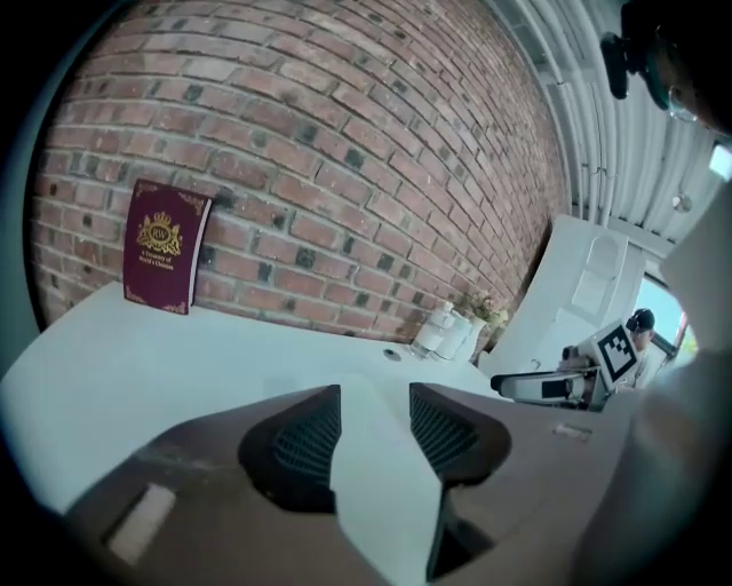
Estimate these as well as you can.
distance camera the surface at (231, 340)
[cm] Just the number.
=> 26.0
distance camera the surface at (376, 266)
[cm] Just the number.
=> 43.3
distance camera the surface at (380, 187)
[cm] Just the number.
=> 34.7
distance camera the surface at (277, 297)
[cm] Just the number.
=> 35.4
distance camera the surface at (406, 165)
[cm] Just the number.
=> 34.5
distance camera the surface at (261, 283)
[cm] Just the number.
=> 32.6
